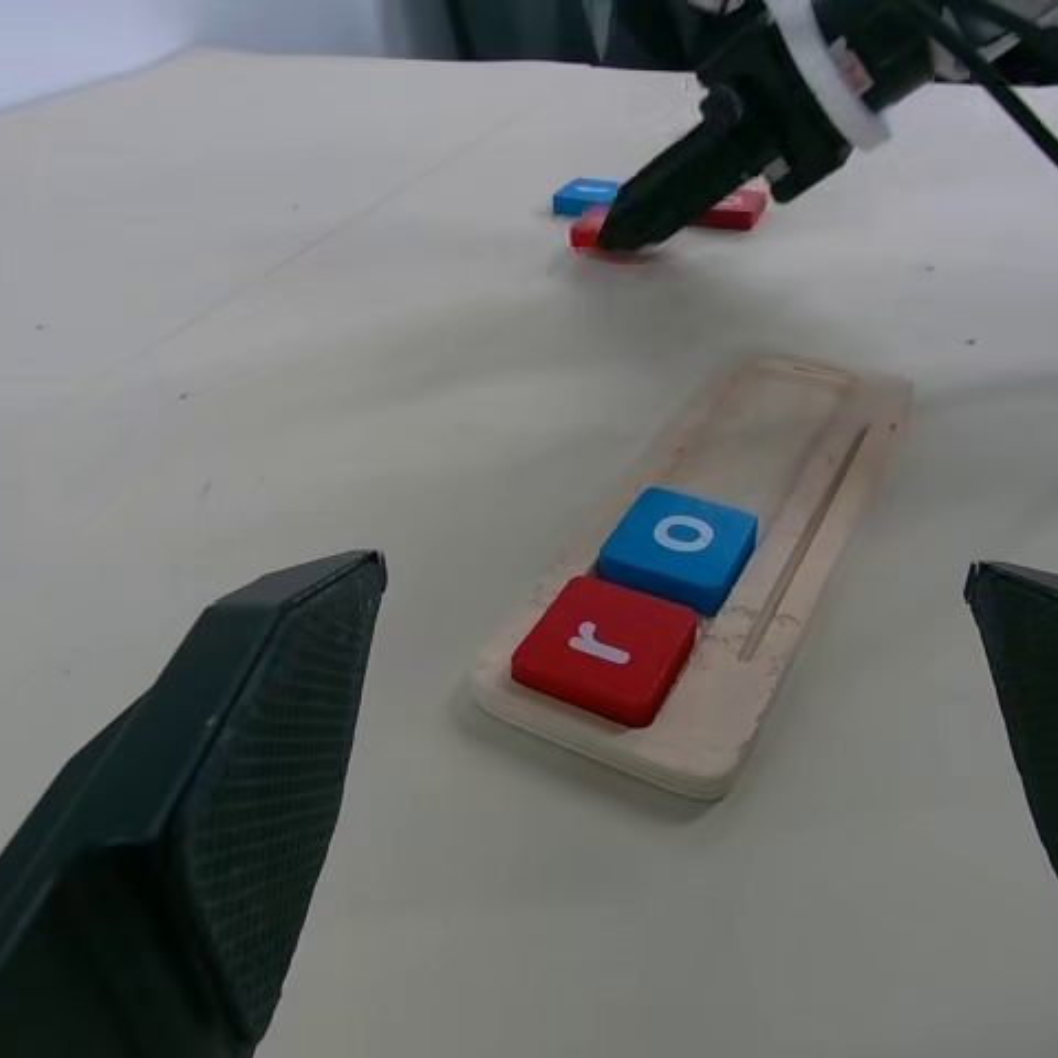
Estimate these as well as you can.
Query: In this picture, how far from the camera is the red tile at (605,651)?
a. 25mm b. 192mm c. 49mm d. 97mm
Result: b
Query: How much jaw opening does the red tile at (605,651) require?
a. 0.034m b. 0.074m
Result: a
